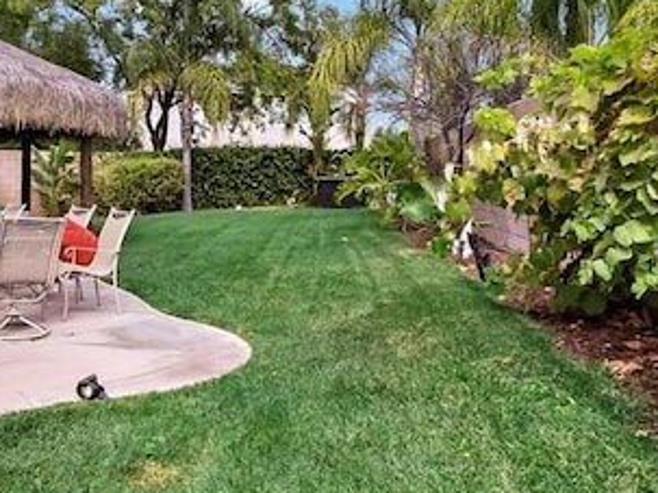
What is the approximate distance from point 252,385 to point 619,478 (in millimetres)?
2149

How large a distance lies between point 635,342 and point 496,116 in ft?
5.93

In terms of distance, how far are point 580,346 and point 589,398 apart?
117 cm

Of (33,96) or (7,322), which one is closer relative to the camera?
(7,322)

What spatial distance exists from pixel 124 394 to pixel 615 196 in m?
3.10

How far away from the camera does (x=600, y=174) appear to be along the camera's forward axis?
16.1 ft

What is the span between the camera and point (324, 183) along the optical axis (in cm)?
2240

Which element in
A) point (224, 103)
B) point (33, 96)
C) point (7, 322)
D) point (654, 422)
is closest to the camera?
point (654, 422)

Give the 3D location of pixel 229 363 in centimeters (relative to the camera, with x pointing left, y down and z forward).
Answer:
(70, 81, 547)

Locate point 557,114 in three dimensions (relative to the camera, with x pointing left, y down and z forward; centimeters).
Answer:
(-150, -90, 546)

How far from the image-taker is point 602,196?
4845mm

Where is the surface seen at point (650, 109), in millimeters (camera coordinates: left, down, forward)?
(-1756, -772, 4597)

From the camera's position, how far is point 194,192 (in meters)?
22.5

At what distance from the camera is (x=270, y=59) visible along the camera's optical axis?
24.5 meters

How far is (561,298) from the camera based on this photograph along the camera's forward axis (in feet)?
19.9

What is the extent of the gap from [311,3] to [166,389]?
74.1 feet

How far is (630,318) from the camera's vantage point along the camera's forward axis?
243 inches

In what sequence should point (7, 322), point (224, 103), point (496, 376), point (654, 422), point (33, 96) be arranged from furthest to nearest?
point (224, 103), point (33, 96), point (7, 322), point (496, 376), point (654, 422)

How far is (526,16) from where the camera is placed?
9.90 meters

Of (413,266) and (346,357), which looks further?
(413,266)

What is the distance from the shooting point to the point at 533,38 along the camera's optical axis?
33.1 ft

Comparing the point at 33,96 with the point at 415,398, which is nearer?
the point at 415,398

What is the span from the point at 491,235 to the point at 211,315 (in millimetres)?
4614
